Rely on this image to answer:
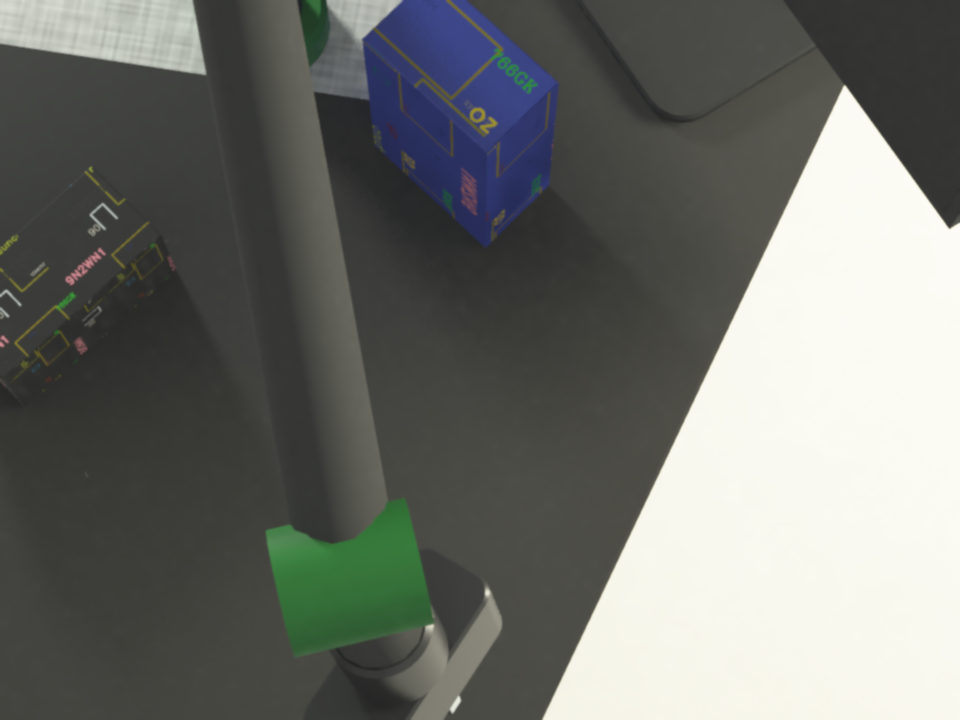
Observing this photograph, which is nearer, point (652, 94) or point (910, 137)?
point (910, 137)

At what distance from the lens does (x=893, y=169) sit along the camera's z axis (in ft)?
7.929

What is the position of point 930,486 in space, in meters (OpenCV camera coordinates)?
(0.454, 0.128, 2.332)

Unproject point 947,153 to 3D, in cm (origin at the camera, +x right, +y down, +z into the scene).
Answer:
(26.1, -11.5, 129.1)

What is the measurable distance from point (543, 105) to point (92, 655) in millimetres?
426

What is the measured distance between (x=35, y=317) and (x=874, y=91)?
508 mm

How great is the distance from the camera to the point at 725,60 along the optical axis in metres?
1.471

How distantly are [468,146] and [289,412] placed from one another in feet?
1.169

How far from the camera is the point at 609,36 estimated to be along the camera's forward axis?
1475 millimetres

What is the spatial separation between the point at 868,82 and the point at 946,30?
142 millimetres

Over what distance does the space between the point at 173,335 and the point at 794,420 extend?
1.049 meters

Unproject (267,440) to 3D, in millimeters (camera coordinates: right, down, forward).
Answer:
(-130, 49, 1418)

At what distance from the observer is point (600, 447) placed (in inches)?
55.81

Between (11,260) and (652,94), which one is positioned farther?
(652,94)

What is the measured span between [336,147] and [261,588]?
285mm

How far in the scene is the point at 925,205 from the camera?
240.7 cm

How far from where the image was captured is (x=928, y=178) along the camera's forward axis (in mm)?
1338

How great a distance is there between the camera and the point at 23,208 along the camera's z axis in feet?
4.775

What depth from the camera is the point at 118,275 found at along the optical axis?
1372mm

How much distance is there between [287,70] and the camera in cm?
97.7

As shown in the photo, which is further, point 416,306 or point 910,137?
point 416,306
